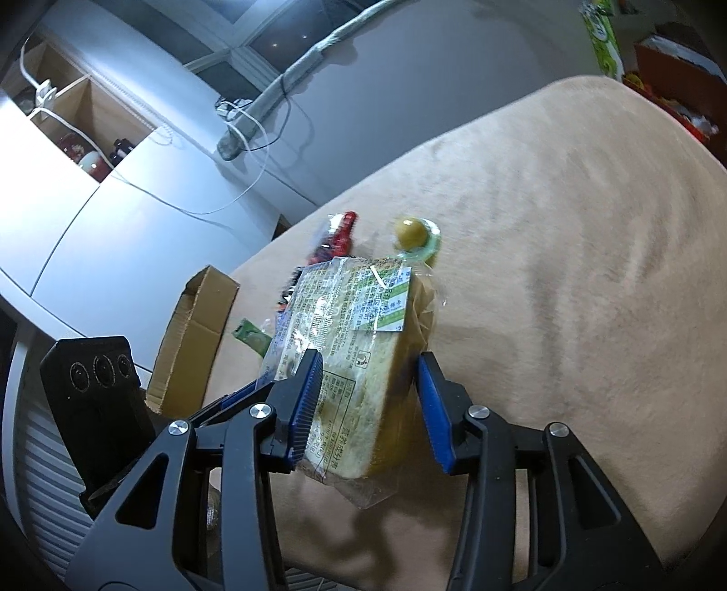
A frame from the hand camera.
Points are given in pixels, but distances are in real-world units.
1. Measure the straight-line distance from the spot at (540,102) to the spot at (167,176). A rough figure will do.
80 cm
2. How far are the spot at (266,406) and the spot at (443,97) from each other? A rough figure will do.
72 cm
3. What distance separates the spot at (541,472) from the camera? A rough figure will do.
5 cm
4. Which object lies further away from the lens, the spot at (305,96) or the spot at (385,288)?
the spot at (305,96)
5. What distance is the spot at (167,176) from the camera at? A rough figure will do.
56 cm
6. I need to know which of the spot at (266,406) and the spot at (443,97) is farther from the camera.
the spot at (443,97)
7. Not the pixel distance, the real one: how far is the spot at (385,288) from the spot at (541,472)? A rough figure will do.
10 cm
